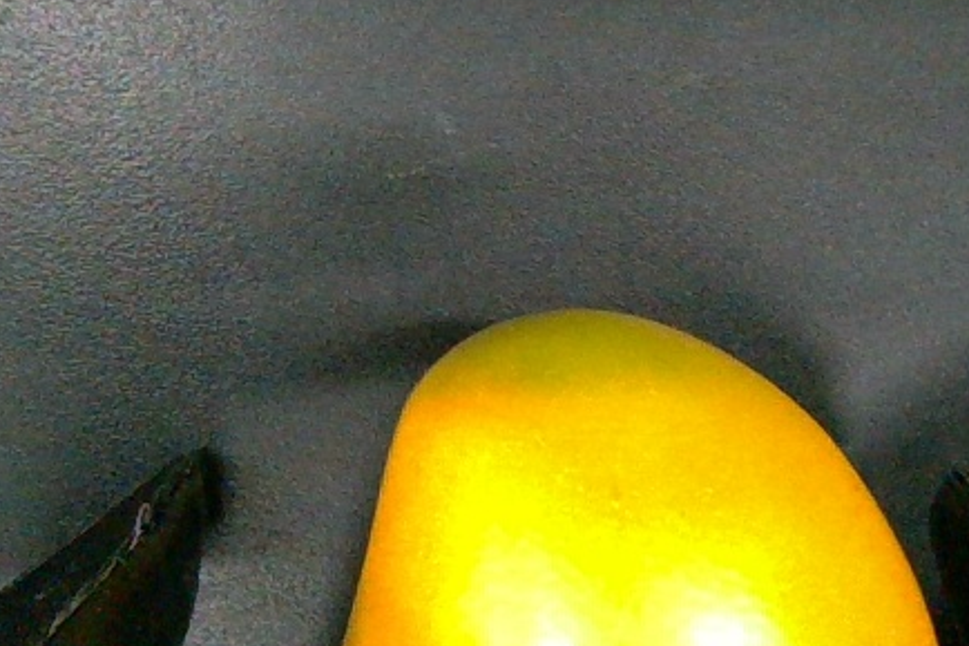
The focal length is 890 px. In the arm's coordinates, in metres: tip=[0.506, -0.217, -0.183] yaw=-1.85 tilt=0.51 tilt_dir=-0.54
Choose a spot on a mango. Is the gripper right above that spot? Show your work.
Mango: at (628, 624)
Going straight down, the gripper lands at: (563, 496)
Error right in the picture ~ -0.003 m
Error up in the picture ~ 0.000 m
Picture right, in the arm's axes = (cos(yaw), sin(yaw)) = (cos(-1.85), sin(-1.85)) = (-0.276, -0.961)
Picture up, in the arm's axes = (-sin(yaw), cos(yaw)) = (0.961, -0.276)
Move = error right * picture right + error up * picture up = -0.003 * (-0.276, -0.961) + 0.000 * (0.961, -0.276) = (0.001, 0.003) m
Goal = tip + move = (0.506, -0.217) + (0.001, 0.003) = (0.507, -0.214) m
Distance to move = sqrt(0.001**2 + 0.003**2) = 0.003 m
Lined up (within 0.02 m)? 0.003 < 0.02, so yes
